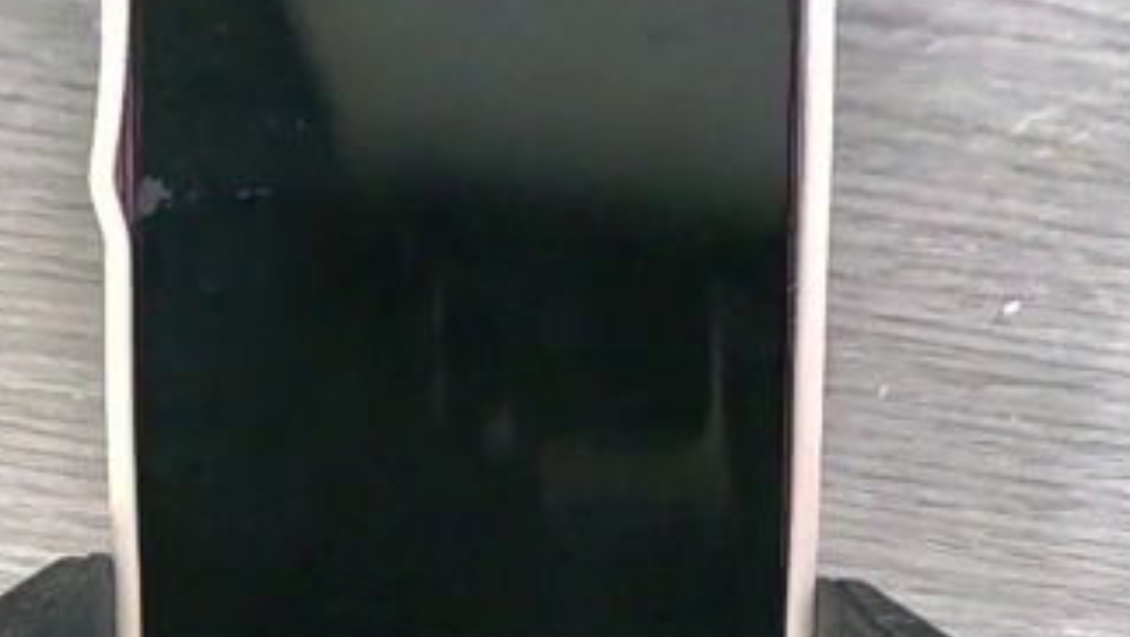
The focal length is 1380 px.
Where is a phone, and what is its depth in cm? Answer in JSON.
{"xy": [467, 15], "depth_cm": 14.6}
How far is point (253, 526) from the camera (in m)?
0.152
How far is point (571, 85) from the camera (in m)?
0.146
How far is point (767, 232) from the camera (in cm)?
14.9
